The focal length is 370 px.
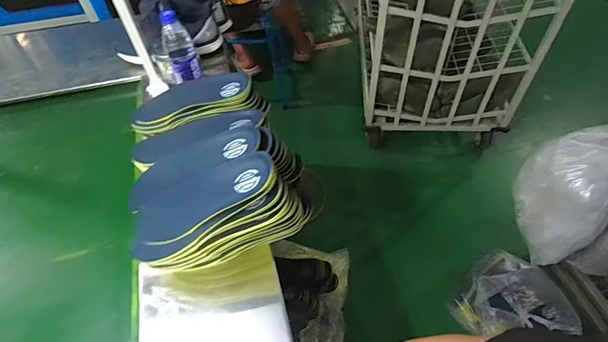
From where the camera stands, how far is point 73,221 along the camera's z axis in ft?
2.512

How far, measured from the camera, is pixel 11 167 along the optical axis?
856mm

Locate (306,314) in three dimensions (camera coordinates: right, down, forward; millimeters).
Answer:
(9, 463, 1172)

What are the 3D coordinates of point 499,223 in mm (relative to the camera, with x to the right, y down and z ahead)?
(889, 237, 1639)

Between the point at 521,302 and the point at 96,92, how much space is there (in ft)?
4.719

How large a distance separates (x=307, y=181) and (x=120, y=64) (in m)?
0.827

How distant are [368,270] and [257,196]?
36.68 inches

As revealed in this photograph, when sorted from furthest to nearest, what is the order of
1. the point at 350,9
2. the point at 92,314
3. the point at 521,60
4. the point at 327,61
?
the point at 350,9, the point at 327,61, the point at 521,60, the point at 92,314

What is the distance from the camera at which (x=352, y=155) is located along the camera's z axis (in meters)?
1.743

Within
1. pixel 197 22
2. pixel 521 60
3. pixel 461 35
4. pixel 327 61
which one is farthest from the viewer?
pixel 327 61

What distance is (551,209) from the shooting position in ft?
3.448

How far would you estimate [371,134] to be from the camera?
1.682 meters

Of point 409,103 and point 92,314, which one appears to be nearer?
point 92,314

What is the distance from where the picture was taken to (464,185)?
1.693 metres

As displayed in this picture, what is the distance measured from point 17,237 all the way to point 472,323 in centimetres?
127.5

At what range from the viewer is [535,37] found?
4.328 feet

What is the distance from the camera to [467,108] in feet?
5.012

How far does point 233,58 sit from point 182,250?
1664 mm

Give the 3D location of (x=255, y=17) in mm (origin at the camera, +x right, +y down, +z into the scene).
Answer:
(-205, -659, 1595)

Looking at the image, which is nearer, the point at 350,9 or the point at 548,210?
the point at 548,210

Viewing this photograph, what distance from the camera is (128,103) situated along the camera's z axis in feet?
3.241

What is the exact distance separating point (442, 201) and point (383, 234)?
35.1 cm
